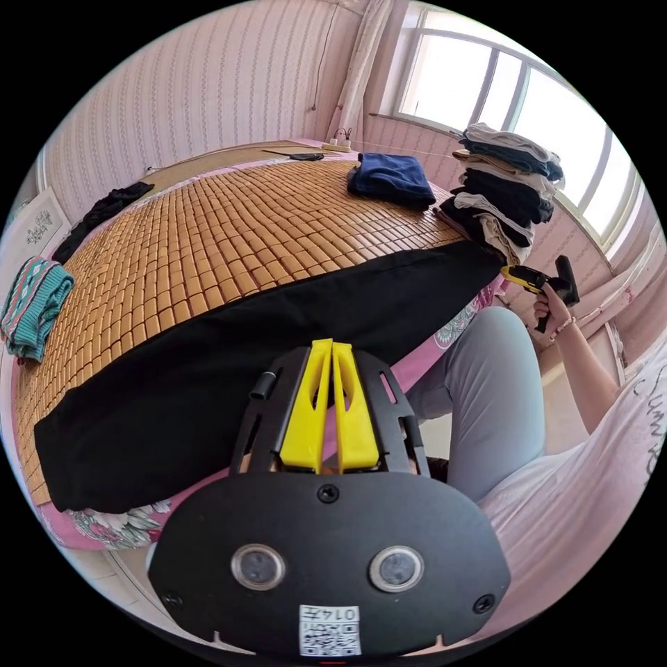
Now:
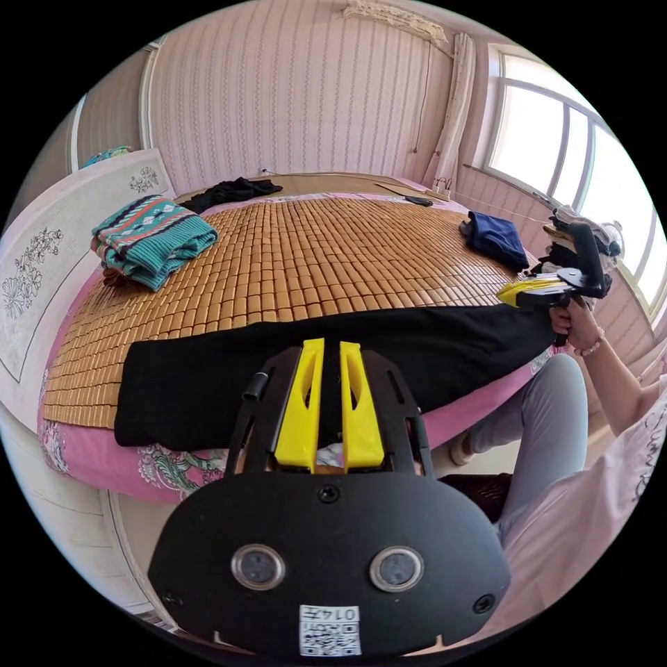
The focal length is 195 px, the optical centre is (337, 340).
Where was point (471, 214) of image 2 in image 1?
[360, 156]
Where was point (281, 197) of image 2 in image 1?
[147, 198]
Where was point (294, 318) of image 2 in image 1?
[103, 366]
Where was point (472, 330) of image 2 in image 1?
[294, 321]
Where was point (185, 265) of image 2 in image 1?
[56, 321]
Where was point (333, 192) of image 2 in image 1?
[204, 172]
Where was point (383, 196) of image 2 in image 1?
[263, 161]
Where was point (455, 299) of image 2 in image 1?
[296, 270]
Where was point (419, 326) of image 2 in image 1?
[192, 346]
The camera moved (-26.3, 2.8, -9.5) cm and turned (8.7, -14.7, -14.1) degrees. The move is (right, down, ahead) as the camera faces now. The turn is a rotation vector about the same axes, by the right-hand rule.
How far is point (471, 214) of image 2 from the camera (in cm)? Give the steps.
Match in image 1: (360, 156)
Lens distortion: too large to triangulate
Depth ≈ 76.5 cm
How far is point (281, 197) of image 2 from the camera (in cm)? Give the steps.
Match in image 1: (147, 198)
Lens distortion: too large to triangulate
Depth ≈ 92.6 cm
